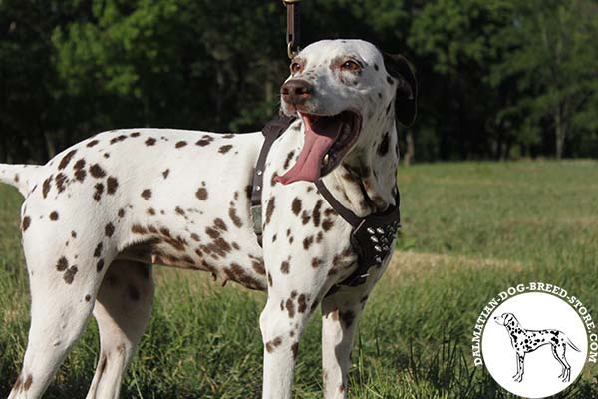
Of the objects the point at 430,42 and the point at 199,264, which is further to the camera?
the point at 430,42

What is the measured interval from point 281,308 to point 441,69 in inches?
1948

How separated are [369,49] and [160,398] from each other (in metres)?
2.55

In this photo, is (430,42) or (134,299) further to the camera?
(430,42)

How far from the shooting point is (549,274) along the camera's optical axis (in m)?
8.46

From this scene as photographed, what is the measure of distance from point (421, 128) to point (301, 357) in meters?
53.2

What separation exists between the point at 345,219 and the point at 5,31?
131 ft

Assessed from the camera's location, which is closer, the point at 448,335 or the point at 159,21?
the point at 448,335

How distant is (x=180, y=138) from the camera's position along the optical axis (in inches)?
184

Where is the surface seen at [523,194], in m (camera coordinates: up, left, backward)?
(0.15, -6.03, -25.28)

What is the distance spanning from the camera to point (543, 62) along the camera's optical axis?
5597cm

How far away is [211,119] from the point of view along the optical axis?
50906 mm

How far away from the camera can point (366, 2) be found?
51906 mm

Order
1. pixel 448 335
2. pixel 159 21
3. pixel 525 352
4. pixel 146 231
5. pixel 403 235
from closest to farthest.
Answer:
pixel 146 231 < pixel 525 352 < pixel 448 335 < pixel 403 235 < pixel 159 21

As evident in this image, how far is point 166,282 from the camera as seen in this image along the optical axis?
7242 mm

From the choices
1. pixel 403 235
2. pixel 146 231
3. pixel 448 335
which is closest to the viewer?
pixel 146 231

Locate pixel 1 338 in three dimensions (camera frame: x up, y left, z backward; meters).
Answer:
(-0.85, 1.83, -5.78)

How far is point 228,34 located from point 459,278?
138 feet

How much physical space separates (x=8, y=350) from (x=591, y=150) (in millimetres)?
64019

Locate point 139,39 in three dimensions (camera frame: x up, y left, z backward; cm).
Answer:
(675, 675, -3975)

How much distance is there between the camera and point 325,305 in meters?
4.47

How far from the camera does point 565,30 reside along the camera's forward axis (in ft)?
187

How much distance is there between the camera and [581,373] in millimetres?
5277
